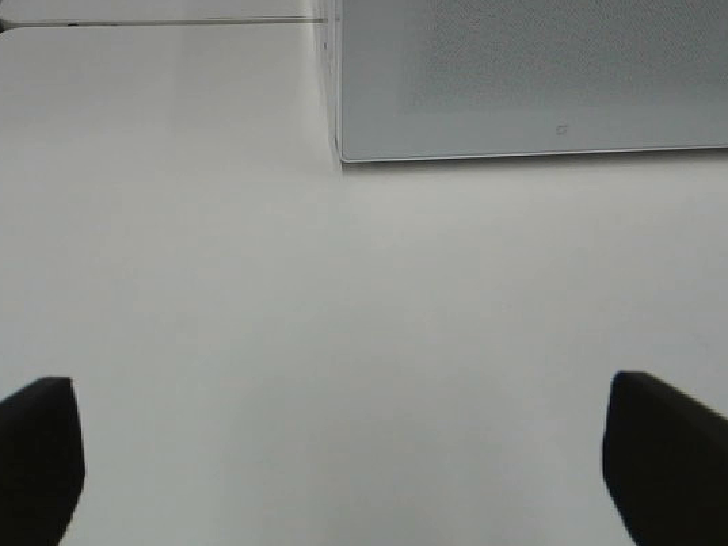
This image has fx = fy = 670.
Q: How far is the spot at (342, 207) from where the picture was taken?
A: Approximately 503 mm
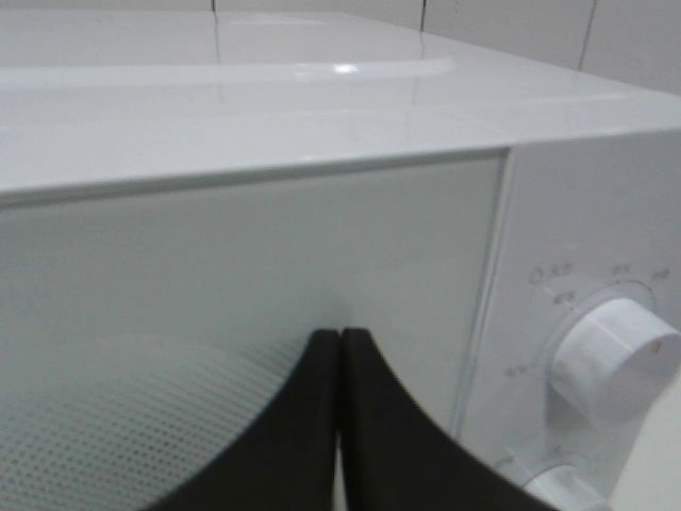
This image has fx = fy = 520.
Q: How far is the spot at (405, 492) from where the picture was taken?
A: Approximately 61 mm
